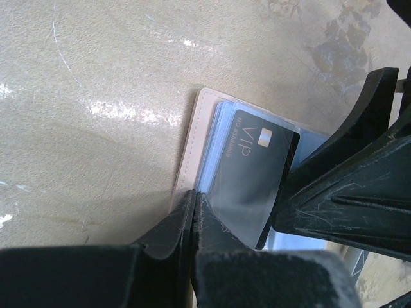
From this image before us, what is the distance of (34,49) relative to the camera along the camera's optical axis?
0.108 metres

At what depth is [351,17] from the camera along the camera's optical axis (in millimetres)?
220

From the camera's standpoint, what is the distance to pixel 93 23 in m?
0.118

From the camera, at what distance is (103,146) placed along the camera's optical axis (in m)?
0.126

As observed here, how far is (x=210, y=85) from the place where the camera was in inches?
6.07

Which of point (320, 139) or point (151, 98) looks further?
point (320, 139)

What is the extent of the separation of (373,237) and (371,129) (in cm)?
7.2

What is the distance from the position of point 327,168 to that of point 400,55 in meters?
0.205

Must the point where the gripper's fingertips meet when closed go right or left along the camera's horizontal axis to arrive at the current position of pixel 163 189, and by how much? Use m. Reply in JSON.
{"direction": "left", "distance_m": 0.018}

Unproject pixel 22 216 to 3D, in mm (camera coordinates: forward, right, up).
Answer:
(111, -84, -27)

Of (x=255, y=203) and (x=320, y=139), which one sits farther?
(x=320, y=139)

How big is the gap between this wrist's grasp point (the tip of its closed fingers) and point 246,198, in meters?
0.034

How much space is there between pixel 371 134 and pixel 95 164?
0.171m

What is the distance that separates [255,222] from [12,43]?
0.518ft

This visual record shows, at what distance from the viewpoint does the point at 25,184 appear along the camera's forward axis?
11.1 cm

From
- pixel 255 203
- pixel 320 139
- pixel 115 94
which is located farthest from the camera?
pixel 320 139

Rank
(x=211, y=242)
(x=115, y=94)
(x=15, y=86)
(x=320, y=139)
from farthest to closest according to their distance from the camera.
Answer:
(x=320, y=139) > (x=115, y=94) > (x=15, y=86) > (x=211, y=242)

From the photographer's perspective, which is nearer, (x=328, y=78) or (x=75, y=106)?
(x=75, y=106)

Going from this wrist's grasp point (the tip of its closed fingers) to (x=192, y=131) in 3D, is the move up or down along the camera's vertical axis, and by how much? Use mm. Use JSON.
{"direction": "up", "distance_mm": 39}

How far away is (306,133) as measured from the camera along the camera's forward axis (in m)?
0.190

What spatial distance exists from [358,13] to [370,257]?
26.0cm

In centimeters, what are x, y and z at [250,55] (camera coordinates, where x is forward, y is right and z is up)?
(16.7, 2.7, 6.8)

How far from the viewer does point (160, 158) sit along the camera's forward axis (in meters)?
0.142

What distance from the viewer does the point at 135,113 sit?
0.133 metres

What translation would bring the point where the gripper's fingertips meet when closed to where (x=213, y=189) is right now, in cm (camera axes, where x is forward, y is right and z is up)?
(0.4, 1.0, 0.4)

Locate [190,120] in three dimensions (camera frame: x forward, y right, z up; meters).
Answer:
(0.149, -0.011, 0.021)
